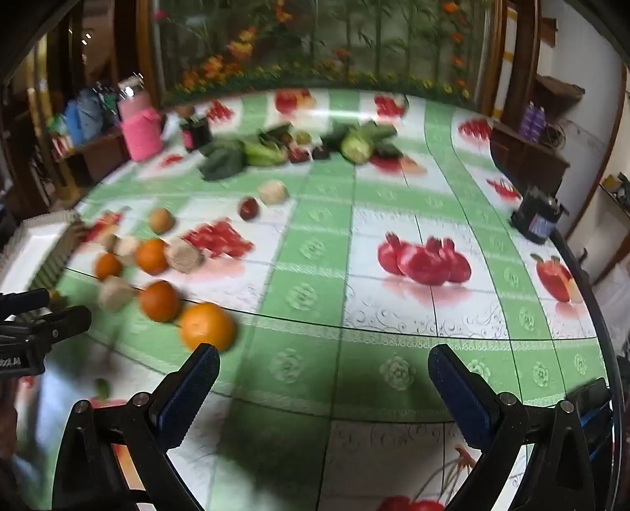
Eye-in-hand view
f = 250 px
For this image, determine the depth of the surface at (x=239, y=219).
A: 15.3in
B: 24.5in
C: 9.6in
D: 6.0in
C: 9.6in
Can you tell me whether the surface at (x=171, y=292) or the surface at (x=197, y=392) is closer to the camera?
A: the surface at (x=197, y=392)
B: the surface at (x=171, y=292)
A: the surface at (x=197, y=392)
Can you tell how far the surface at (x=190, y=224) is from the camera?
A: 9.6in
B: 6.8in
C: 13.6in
A: 9.6in
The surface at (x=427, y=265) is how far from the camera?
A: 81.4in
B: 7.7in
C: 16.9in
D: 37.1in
B: 7.7in
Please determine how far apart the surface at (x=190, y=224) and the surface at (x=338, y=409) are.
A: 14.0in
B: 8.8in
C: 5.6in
B: 8.8in
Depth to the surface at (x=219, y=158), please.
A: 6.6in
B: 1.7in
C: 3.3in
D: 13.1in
D: 13.1in
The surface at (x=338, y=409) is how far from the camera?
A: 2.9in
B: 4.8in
B: 4.8in
